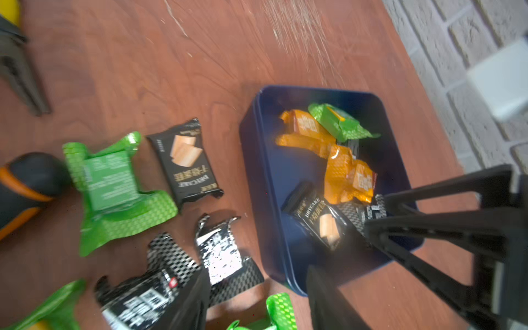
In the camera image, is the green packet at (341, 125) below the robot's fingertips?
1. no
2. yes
1
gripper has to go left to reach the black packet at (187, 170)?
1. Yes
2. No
1
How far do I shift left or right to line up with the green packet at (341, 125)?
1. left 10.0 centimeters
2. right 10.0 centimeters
2
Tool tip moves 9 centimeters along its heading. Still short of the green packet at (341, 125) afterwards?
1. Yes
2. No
1
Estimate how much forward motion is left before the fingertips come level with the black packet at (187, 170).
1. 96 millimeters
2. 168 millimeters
1
